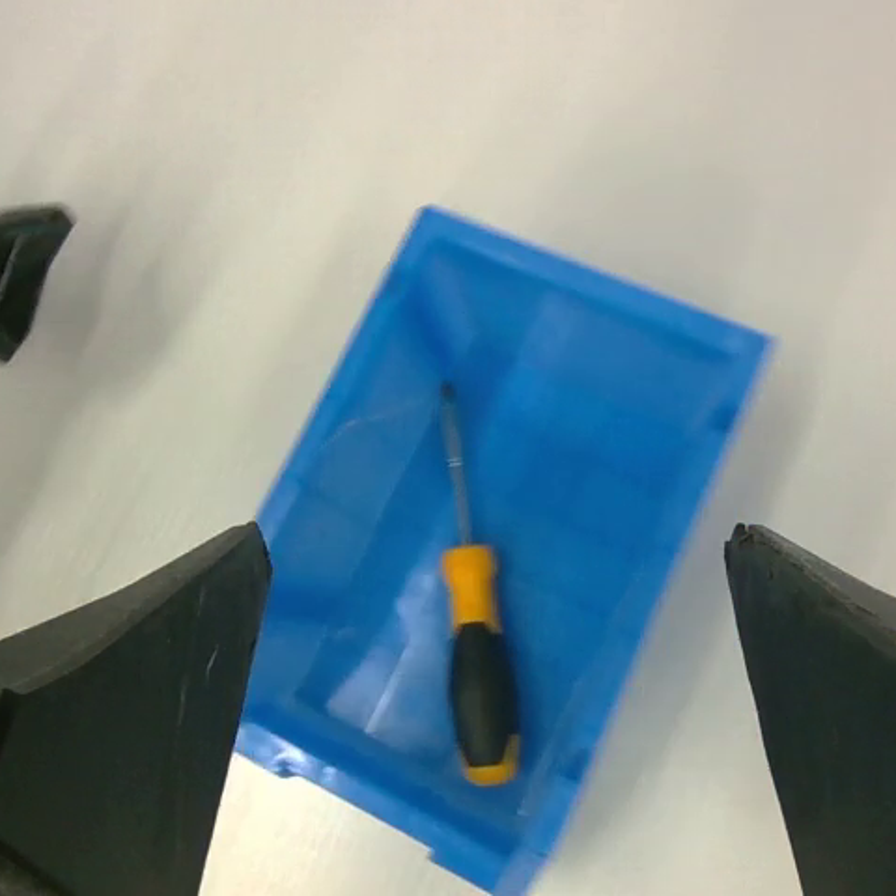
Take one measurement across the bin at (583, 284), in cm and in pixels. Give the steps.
True size ~ 23.9 cm
Edge pixels: (355, 803), (586, 267)
Apparent size = sqrt((586 - 355)**2 + (803 - 267)**2) = 584 px
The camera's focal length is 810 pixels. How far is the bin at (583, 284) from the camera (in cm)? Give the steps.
Distance from the camera = focal length * true size / apparent size = 810 * 23.9 / 584 = 33.1 cm
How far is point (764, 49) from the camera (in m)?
0.441
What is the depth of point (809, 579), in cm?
11.1
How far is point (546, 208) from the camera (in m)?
0.436
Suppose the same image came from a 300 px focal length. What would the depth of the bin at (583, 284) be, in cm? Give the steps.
Distance from the camera = focal length * true size / apparent size = 300 * 23.9 / 584 = 12.3 cm
